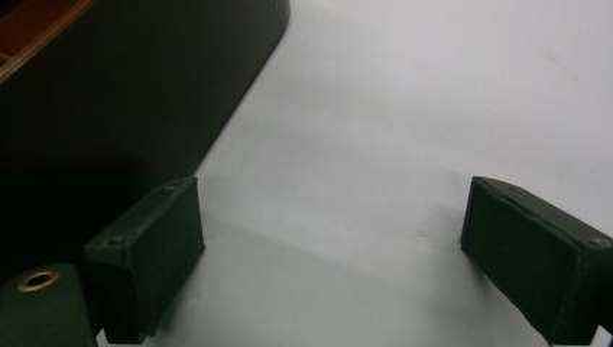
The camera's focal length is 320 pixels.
How far from the camera would you say pixel column 470, row 159 is? (in m) Round it. Answer in a sentence.

The distance between the camera and pixel column 470, row 159 comes out to 0.15 m.

How far does the camera sit from pixel column 107, row 313? (in m) Round it. Answer in a sentence.

The estimated depth of pixel column 107, row 313 from the camera is 0.07 m.

Work out how far pixel column 431, row 237 is from the camera's viewpoint. (in m) Round it. Answer in a sentence.

The camera sees pixel column 431, row 237 at a depth of 0.13 m.

